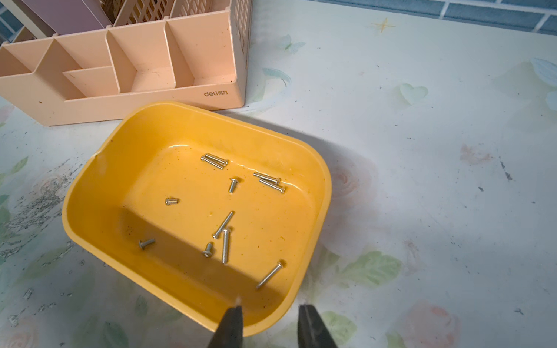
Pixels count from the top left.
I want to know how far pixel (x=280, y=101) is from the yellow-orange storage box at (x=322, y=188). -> 17.5 cm.
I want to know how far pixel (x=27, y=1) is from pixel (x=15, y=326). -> 35.4 cm.
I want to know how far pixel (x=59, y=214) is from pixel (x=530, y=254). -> 52.7 cm.
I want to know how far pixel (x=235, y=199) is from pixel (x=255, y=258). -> 6.9 cm.
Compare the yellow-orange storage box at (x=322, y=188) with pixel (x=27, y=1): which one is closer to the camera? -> The yellow-orange storage box at (x=322, y=188).
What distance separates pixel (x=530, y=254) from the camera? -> 25.0 cm.
